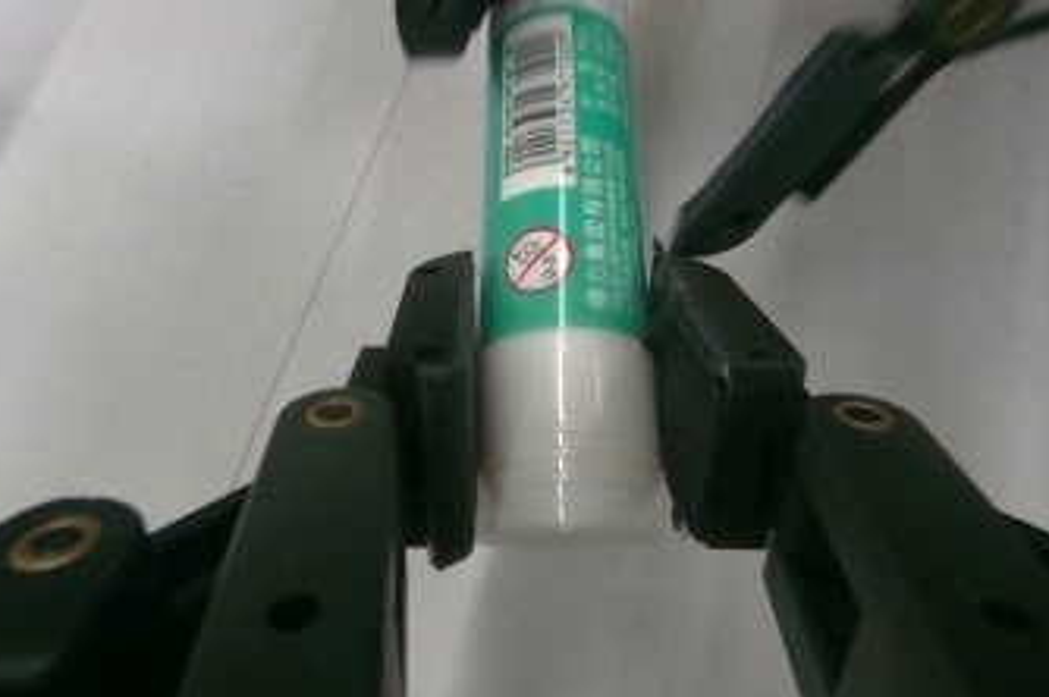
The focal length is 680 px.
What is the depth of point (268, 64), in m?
0.180
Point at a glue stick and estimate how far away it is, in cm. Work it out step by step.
Position in the image: (566, 437)
Edge pixels: (485, 273), (642, 273)
Size in pixels = 642 − 485 = 157 px
Actual size ≈ 1.9 cm
Depth = focal length × actual size / size in pixels = 680 × 1.9 / 157 = 8.2 cm
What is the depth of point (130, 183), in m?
0.169
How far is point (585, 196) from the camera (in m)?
0.085
